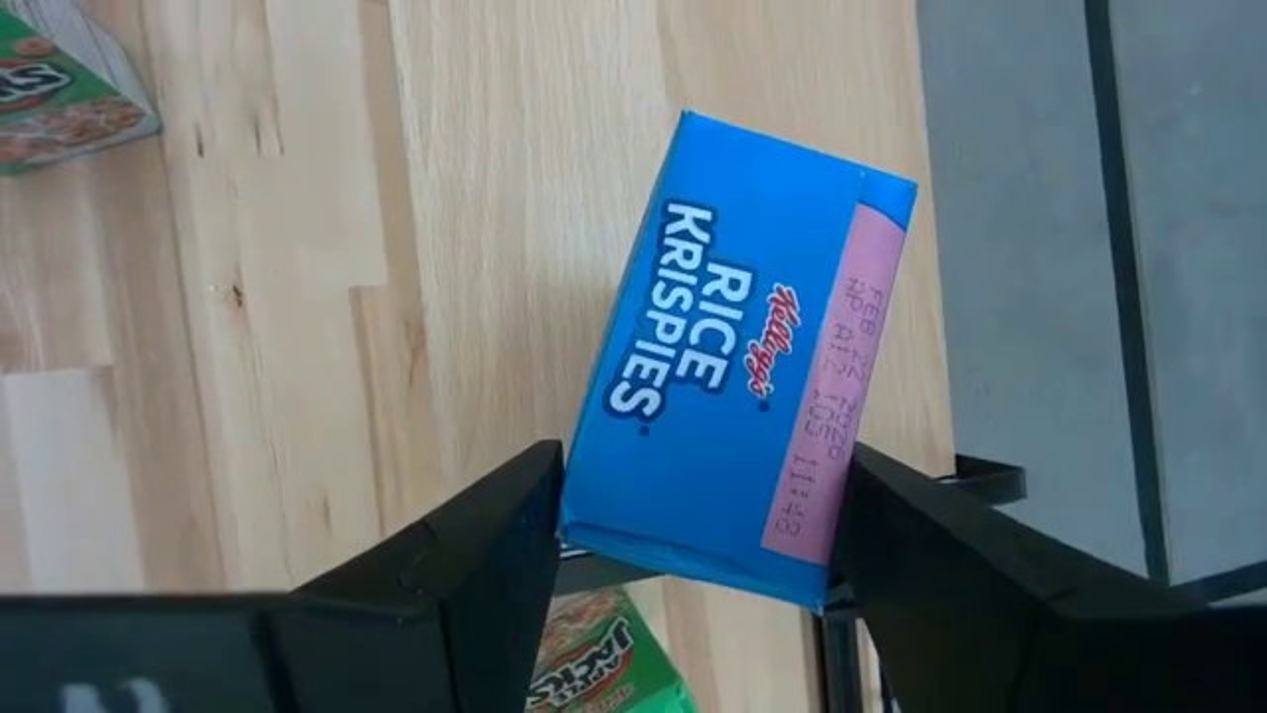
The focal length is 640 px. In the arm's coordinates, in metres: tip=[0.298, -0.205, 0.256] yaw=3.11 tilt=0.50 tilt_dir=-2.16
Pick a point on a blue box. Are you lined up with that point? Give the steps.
Blue box: at (737, 436)
Spot straight below the gripper: (704, 471)
Gap right in the picture ≈ -0.001 m
Gap up in the picture ≈ 0.007 m
Picture right, in the arm's axes = (cos(yaw), sin(yaw)) = (cos(3.11), sin(3.11)) = (-1.000, 0.032)
Picture up, in the arm's axes = (-sin(yaw), cos(yaw)) = (-0.032, -1.000)
Move = gap right * picture right + gap up * picture up = -0.001 * (-1.000, 0.032) + 0.007 * (-0.032, -1.000) = (0.001, -0.007) m
Goal = tip + move = (0.298, -0.205) + (0.001, -0.007) = (0.299, -0.212) m
Length of the move = sqrt(0.001^2 + (-0.007)^2) = 0.007 m
Lined up (within 0.02 m)? 0.007 < 0.02, so yes
